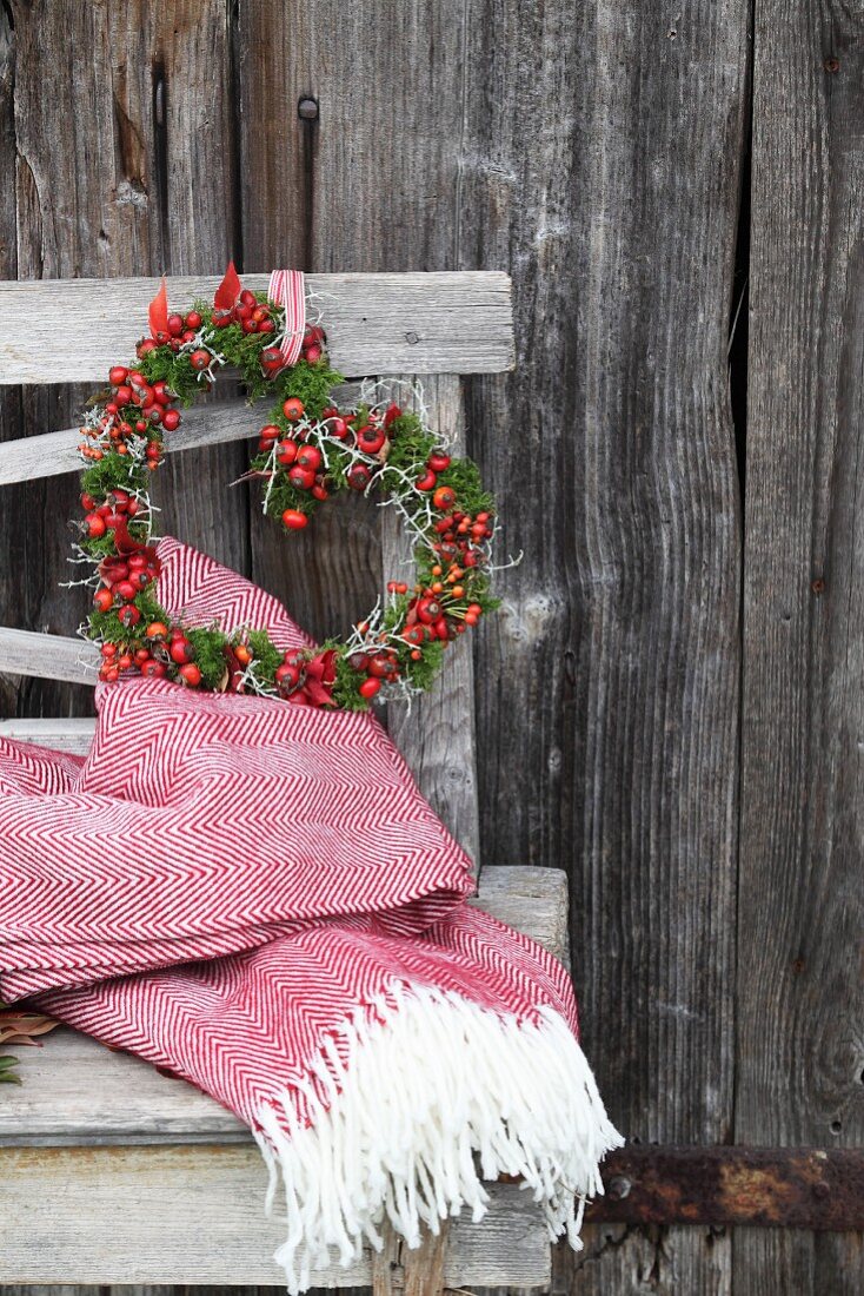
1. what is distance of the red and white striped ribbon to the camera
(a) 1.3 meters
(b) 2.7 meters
a
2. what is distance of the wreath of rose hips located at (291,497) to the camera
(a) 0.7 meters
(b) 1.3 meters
b
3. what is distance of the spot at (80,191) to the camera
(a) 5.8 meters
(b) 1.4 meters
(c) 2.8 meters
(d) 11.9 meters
b
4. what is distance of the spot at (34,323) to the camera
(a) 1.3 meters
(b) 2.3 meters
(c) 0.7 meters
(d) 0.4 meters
a
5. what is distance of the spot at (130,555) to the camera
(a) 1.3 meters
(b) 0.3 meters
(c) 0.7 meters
a
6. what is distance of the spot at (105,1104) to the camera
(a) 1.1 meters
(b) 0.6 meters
a
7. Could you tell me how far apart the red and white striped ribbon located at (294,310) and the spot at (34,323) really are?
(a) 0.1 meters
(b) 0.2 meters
b
